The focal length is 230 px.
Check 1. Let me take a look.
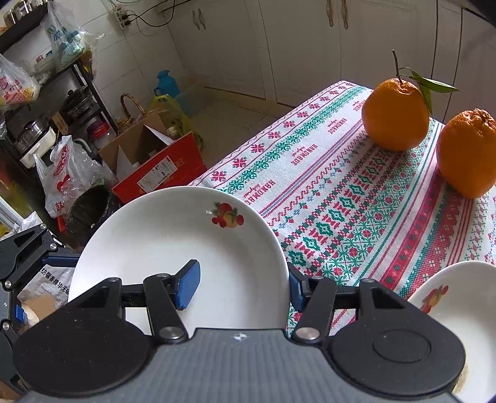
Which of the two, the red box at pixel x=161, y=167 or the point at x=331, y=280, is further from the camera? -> the red box at pixel x=161, y=167
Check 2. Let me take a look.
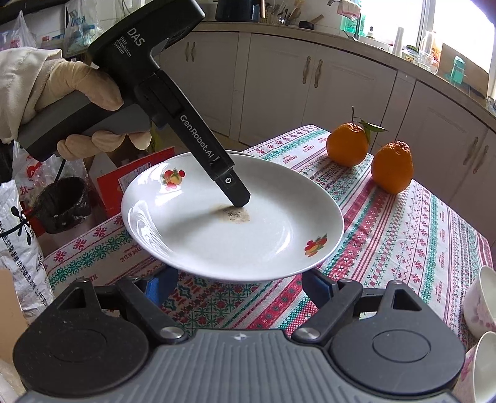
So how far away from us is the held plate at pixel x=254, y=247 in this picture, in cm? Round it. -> Approximately 16 centimetres.
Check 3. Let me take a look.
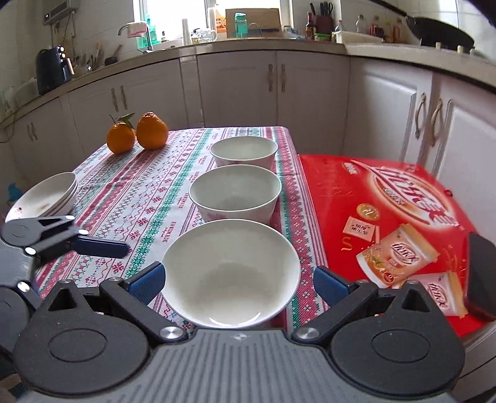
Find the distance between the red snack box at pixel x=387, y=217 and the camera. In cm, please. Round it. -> I'd estimate 30 centimetres.
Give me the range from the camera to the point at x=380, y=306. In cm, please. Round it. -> Looks like 8 centimetres.
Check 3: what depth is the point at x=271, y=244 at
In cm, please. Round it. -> About 20 centimetres from the camera.
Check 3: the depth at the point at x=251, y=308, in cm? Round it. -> The depth is 18 centimetres.
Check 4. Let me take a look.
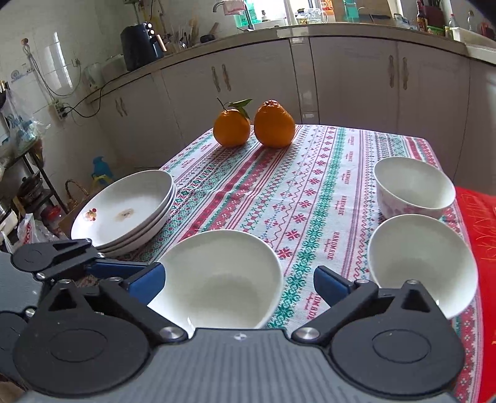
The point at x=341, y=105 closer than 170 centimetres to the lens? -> Yes
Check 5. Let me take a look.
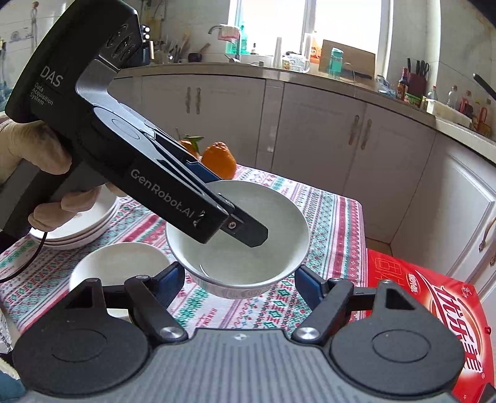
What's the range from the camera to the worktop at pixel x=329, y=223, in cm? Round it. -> About 43 centimetres from the camera.
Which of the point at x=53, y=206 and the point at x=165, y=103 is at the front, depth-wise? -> It looks like the point at x=53, y=206 is nearer.
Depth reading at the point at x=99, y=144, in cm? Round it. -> Somewhere near 8 centimetres.
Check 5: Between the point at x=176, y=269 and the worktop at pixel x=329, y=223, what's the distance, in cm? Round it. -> roughly 37 centimetres
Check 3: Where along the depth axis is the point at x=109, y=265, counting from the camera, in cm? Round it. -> Maybe 25 centimetres.
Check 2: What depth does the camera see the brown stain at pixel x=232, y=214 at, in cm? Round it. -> The brown stain at pixel x=232, y=214 sits about 19 centimetres away.
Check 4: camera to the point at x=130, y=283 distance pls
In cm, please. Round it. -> I'd say 10 centimetres.
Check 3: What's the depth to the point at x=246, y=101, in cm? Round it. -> Close to 106 centimetres.
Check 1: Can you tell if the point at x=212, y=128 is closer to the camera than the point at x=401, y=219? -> No
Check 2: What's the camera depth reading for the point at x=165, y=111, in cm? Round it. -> Approximately 13 centimetres.
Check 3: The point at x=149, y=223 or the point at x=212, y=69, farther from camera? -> The point at x=212, y=69 is further.
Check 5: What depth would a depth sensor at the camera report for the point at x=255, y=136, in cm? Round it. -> The camera is 109 centimetres from the point at x=255, y=136.
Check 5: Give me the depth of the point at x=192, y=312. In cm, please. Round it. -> Around 25 centimetres.
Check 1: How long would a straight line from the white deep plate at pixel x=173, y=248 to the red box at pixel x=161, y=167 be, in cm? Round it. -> It's about 57 centimetres.
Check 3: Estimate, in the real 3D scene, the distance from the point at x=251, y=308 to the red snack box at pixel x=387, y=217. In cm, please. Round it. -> I get 26 centimetres.
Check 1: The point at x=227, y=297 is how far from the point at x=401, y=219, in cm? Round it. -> 16 centimetres or so.
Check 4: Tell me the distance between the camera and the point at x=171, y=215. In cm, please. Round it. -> Depth: 34 centimetres.
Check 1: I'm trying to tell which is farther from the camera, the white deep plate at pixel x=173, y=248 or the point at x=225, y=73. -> the point at x=225, y=73
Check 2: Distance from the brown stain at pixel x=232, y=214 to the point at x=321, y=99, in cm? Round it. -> 99 centimetres or so.
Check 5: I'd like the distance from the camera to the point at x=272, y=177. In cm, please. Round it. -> I'd estimate 57 centimetres.
